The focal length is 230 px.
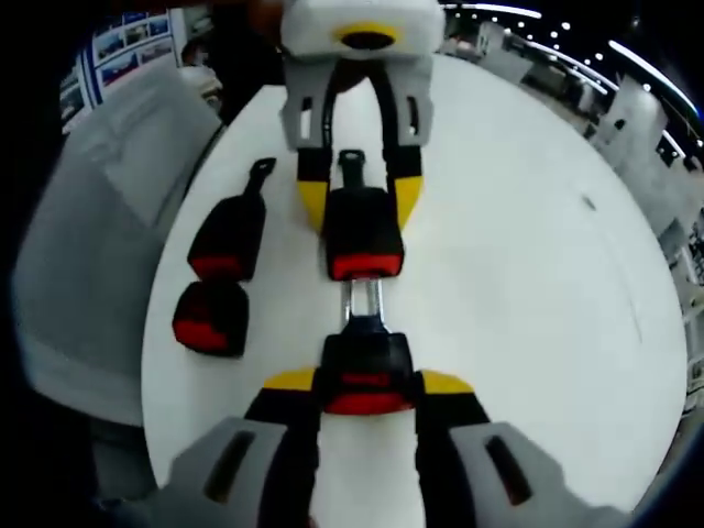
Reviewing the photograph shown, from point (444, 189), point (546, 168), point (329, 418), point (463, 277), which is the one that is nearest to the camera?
point (329, 418)

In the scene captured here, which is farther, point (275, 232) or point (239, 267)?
point (275, 232)

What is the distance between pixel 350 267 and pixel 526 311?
0.147 m

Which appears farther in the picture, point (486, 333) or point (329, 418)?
point (486, 333)

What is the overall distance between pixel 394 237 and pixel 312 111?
95mm

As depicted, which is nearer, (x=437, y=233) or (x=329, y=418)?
(x=329, y=418)

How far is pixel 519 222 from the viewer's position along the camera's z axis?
200 mm

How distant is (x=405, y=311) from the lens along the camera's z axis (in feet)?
0.506

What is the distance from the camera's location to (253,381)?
128 millimetres

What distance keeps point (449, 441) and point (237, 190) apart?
26.2 cm

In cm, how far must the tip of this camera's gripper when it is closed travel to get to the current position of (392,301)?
5.5

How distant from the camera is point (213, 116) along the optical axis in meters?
0.276

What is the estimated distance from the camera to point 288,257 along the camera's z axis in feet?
0.568

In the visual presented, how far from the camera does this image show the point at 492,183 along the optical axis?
0.753 feet

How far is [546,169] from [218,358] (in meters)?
0.491

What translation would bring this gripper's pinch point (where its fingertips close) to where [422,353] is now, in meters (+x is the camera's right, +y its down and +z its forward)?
(0.037, -0.008, 0.015)

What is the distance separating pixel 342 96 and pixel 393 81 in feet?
1.087

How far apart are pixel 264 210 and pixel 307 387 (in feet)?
0.500

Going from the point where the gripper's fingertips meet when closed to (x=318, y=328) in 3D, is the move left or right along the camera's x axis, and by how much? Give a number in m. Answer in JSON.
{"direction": "left", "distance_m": 0.030}

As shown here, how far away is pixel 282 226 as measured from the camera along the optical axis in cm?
18.9

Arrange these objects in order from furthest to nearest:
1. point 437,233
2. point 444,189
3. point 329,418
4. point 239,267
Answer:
point 444,189 → point 437,233 → point 239,267 → point 329,418

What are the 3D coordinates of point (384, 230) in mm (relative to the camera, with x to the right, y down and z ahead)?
(17, -26, 149)

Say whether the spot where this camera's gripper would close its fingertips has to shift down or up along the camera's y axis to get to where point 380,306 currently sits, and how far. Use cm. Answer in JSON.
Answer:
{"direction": "up", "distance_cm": 3.9}

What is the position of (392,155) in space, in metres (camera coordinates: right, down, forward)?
(0.022, -0.075, 0.138)

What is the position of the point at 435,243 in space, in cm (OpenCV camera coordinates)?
(6.2, -2.2, 18.2)

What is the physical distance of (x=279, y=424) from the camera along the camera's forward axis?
6.1cm

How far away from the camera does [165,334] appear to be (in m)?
0.137
